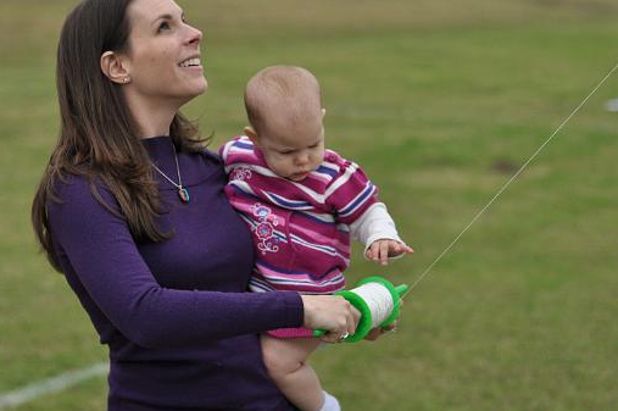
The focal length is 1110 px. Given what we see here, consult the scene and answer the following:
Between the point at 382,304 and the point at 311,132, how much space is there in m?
0.42

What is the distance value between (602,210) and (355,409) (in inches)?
182

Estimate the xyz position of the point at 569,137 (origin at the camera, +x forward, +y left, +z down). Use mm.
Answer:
(12310, -2900, -759)

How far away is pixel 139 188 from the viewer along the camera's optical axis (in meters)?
2.39

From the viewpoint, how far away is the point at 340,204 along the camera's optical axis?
2602 mm

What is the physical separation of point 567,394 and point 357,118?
850cm

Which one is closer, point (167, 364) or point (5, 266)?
point (167, 364)

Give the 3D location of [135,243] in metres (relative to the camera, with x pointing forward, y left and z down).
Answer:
(2.39, 0.37, 0.08)

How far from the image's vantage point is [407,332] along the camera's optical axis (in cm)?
636

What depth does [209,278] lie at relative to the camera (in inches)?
96.4

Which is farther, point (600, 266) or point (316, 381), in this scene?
point (600, 266)

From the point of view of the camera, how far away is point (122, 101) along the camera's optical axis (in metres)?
2.50

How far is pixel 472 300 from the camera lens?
6.94 metres

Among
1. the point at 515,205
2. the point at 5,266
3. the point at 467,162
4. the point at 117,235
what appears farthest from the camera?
the point at 467,162

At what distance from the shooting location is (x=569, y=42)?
76.6 ft

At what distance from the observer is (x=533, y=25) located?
92.9 ft

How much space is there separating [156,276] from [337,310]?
404mm

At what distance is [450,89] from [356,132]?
4.08m

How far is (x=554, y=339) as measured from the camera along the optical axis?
6226mm

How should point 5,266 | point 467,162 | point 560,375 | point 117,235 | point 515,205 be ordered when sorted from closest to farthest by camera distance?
point 117,235 < point 560,375 < point 5,266 < point 515,205 < point 467,162

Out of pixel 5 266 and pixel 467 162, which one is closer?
pixel 5 266

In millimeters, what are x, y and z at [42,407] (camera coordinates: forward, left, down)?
(5315, 1285, 974)

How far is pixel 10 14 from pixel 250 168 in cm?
2412
